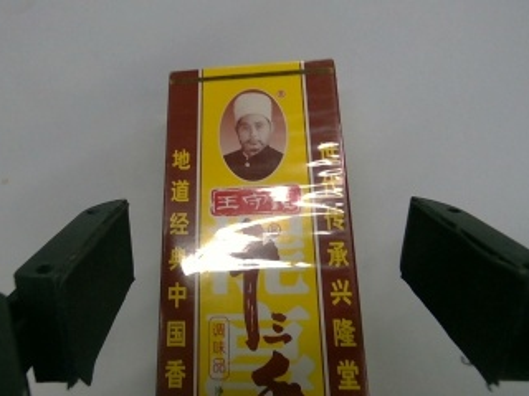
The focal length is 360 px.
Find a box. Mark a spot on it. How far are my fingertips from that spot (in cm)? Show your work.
Where the fingertips would meet: pixel (260, 221), depth ≈ 11.4 cm
Box: pixel (262, 335), depth ≈ 10.2 cm
Forward = object depth - fingertip depth = 10.2 - 11.4 = -1.2 cm
Right of the fingertips ≈ -0.1 cm
Down from the fingertips ≈ 3.2 cm
Straight-line distance = √(forward² + right² + down²) = √((-1.2)² + (-0.1)² + 3.2²) = 3.4 cm
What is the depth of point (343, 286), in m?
0.10
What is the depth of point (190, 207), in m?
0.12
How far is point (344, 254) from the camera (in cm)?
10.6
